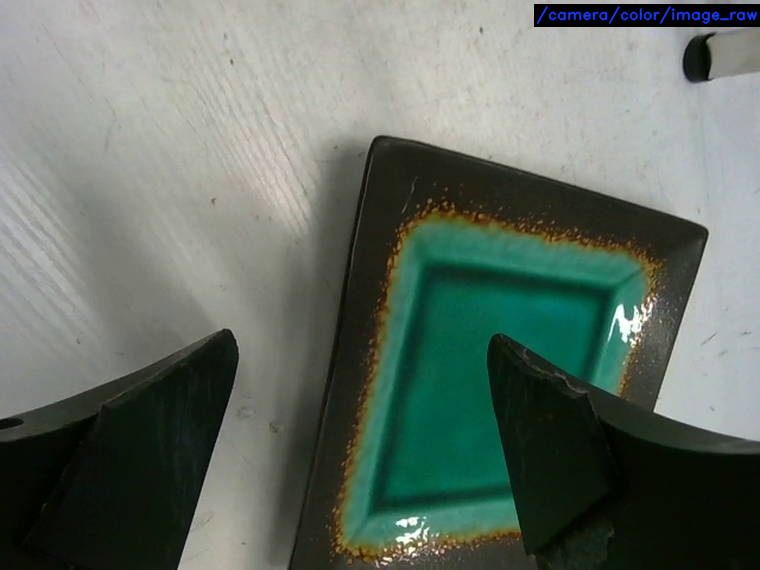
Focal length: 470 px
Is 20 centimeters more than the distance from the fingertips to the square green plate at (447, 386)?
Yes.
